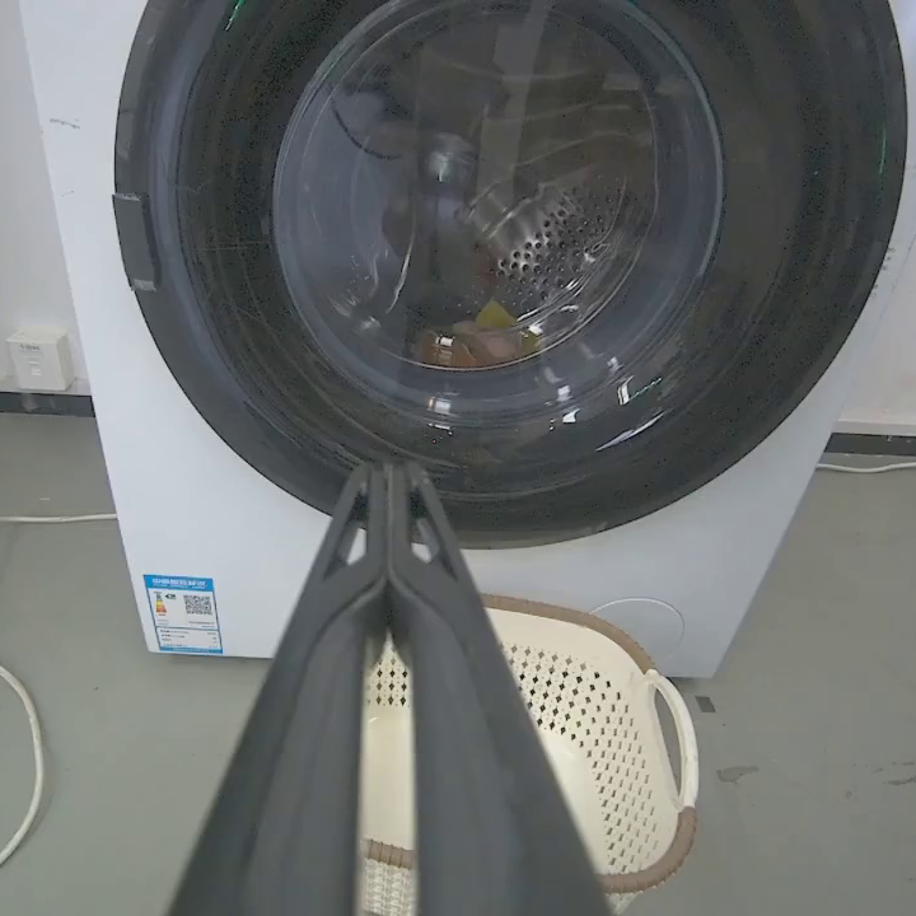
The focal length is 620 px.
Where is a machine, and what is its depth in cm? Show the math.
Location: (487, 239)
Edges: (83, 338), (870, 338)
Size in pixels = 870 - 83 = 787 px
Physical size ≈ 60.1 cm
Depth = focal length * physical size / size in pixels = 620 * 60.1 / 787 = 47.3 cm
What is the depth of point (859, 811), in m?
0.578
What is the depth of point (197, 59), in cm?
36.5
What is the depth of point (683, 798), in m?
0.415
